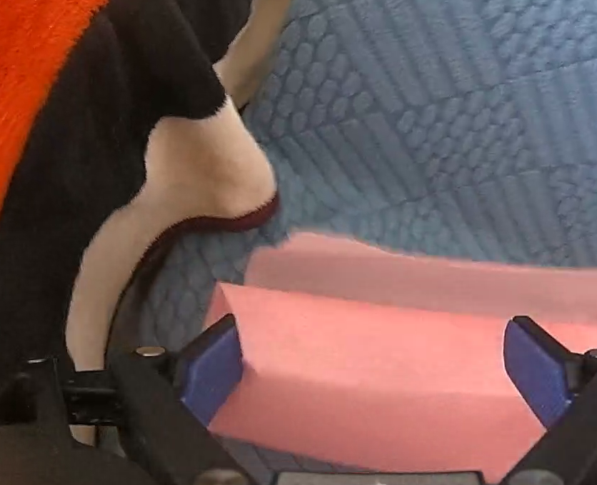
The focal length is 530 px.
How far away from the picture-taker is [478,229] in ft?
1.018

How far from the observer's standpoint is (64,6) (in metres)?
0.118

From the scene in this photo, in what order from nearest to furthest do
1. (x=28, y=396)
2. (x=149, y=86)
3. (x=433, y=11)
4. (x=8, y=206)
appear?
(x=28, y=396)
(x=8, y=206)
(x=149, y=86)
(x=433, y=11)

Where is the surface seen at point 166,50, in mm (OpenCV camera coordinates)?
(-43, -60, 158)

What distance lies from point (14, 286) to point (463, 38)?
206 millimetres

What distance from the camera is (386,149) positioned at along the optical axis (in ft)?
0.908

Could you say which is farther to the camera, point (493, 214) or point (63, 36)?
point (493, 214)

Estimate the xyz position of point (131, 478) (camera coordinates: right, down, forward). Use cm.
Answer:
(-2.3, 3.1, 6.4)

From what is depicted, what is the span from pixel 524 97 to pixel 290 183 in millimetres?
135

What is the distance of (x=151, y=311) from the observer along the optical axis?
0.240m

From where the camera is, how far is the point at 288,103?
263 mm

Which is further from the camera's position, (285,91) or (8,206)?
(285,91)

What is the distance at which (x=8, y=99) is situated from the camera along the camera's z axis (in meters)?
0.106

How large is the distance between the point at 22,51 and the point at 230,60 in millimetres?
139

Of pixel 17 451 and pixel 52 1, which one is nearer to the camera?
pixel 17 451

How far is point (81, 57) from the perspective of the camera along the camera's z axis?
0.126 m

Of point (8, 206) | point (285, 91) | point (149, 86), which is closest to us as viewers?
point (8, 206)

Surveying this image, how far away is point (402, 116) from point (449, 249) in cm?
10.0

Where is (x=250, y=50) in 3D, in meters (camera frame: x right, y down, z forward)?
(-0.026, -0.094, 0.251)

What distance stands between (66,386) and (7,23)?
0.082 metres

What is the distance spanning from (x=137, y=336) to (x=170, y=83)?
0.122 metres

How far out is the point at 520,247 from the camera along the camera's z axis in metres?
0.314

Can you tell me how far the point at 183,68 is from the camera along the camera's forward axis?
16.7cm
